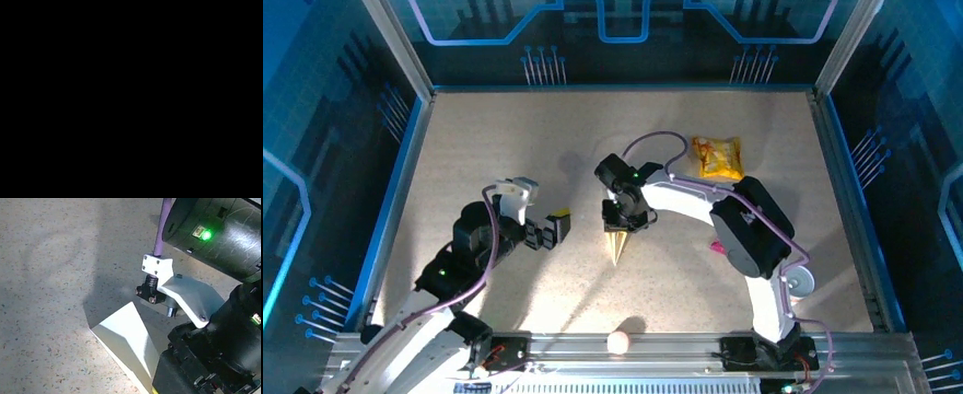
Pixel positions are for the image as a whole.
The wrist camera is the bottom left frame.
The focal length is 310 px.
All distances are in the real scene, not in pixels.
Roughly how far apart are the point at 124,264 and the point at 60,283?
10.4 cm

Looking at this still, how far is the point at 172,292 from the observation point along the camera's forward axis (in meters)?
0.266

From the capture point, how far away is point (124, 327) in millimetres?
367

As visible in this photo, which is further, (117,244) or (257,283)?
(117,244)

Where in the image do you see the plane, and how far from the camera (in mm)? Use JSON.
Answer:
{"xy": [127, 339], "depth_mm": 358}

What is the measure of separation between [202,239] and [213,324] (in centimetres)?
8.6

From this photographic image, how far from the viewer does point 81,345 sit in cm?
34.6

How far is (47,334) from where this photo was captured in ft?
1.135

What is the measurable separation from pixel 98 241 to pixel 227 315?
11.85 inches

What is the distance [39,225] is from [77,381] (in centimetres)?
27.7

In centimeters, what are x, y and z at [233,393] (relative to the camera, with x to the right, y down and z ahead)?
(6.8, 6.5, 21.2)

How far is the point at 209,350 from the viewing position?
0.761 ft

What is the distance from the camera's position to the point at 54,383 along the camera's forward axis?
0.308 m

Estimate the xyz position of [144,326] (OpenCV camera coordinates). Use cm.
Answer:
(1.7, 3.7, 38.3)

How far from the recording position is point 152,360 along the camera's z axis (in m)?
0.347

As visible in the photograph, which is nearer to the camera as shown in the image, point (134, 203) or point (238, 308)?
point (238, 308)

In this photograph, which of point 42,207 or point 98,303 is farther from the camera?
point 42,207

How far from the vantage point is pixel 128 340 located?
1.171 feet
